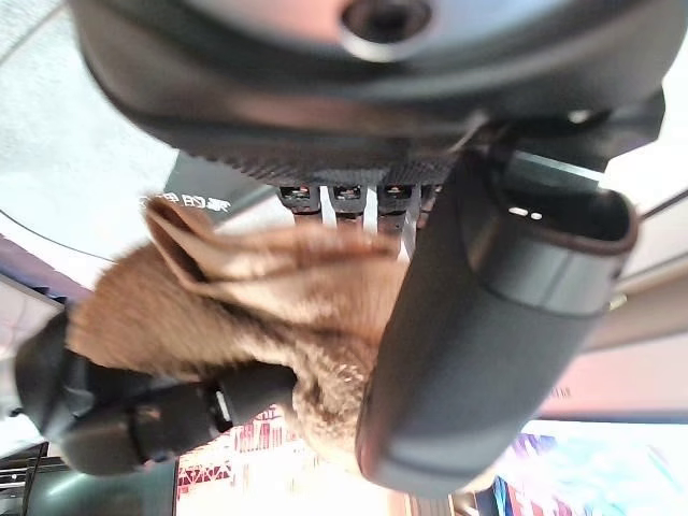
Query: Tell me how far into the scene the point at (165,440) sits, measured from the camera.
Result: About 13.6 cm.
Query: Find the depth of the point at (455,249).
Result: About 5.8 cm.
Query: Which is nearer to the camera, would you say: the point at (209,391) or the point at (491,459)?
Result: The point at (491,459).
Query: Say how far the point at (165,440) is from the point at (455,249).
Result: About 14.7 cm.
Query: Estimate how far from the lens the point at (622,18) is.
Result: About 4.1 cm.
Query: What depth does the camera see the point at (269,103) at?
Result: About 5.2 cm.
Query: Looking at this photo, what's the depth of the point at (101,391)?
Result: About 16.0 cm.
